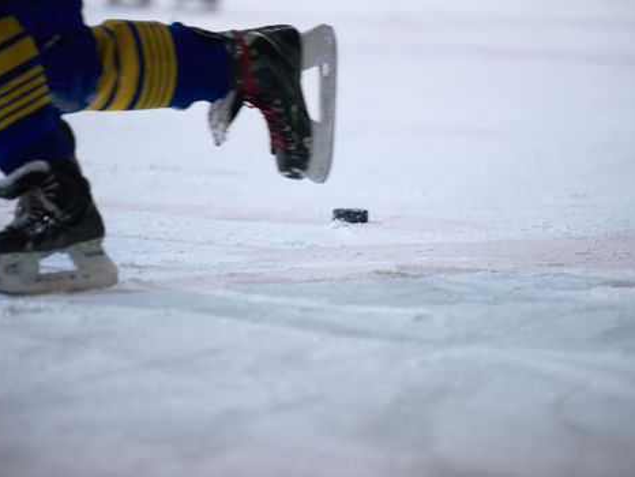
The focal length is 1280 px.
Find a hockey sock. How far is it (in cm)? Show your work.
Location: (157, 66)
Edge pixels: (101, 63), (226, 68)
Apparent size = √((226 − 101)² + (68 − 63)²) = 125 px
Real size ≈ 21.4 cm
Distance from the camera = focal length × real size / apparent size = 1280 × 21.4 / 125 = 219.1 cm
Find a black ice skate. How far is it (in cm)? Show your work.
Location: (282, 94)
Edge pixels: (262, 27), (312, 180)
Apparent size = √((312 − 262)² + (180 − 27)²) = 161 px
Real size ≈ 29.1 cm
Distance from the camera = focal length × real size / apparent size = 1280 × 29.1 / 161 = 231.4 cm
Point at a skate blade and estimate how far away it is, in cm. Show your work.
Location: (327, 97)
Edge pixels: (322, 25), (322, 183)
Apparent size = 183 − 25 = 158 px
Real size ≈ 29.7 cm
Distance from the camera = focal length × real size / apparent size = 1280 × 29.7 / 158 = 240.6 cm
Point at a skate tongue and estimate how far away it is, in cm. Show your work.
Location: (224, 115)
Edge pixels: (214, 142), (233, 90)
Apparent size = √((233 − 214)² + (142 − 90)²) = 55 px
Real size ≈ 9.9 cm
Distance from the camera = focal length × real size / apparent size = 1280 × 9.9 / 55 = 230.4 cm
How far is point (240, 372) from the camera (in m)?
1.704
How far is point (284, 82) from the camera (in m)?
2.283
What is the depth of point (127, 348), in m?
1.763
